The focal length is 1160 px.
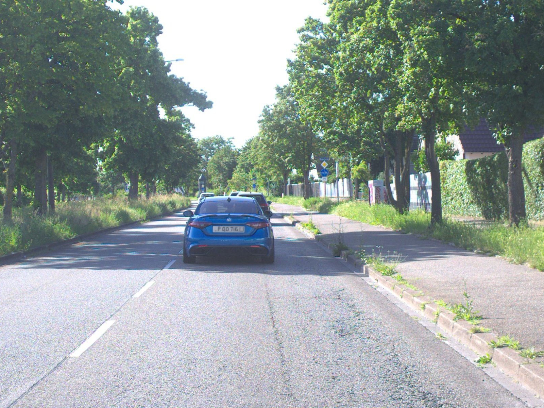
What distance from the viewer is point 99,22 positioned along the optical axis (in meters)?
30.6

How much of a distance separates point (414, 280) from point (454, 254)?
19.6ft

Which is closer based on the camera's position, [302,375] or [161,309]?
[302,375]

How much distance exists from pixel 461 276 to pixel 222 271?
5.84 meters

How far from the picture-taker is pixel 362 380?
986cm

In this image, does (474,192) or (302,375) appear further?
(474,192)

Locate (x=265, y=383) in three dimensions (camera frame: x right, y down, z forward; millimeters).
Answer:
(-53, 1472, 9659)

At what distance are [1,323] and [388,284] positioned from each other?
24.1 ft

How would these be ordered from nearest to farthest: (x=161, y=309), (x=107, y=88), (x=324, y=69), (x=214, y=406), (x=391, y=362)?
1. (x=214, y=406)
2. (x=391, y=362)
3. (x=161, y=309)
4. (x=107, y=88)
5. (x=324, y=69)

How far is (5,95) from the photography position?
103ft

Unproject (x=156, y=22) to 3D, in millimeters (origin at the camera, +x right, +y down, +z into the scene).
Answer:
(-7511, -11694, 75619)

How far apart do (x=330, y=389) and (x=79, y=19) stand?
22117 mm

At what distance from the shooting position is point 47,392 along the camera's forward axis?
8961 mm

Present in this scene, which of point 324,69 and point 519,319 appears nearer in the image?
point 519,319

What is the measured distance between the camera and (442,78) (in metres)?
27.5

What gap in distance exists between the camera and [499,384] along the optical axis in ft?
32.0

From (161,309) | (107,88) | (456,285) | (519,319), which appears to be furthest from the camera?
(107,88)

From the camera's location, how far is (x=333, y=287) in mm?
19453

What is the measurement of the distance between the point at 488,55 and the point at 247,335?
1316 centimetres

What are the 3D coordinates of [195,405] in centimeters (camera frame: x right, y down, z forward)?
(-56, 148, 860)

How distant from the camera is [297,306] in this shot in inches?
633

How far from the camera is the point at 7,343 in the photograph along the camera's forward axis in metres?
12.2

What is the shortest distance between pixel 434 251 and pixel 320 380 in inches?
675
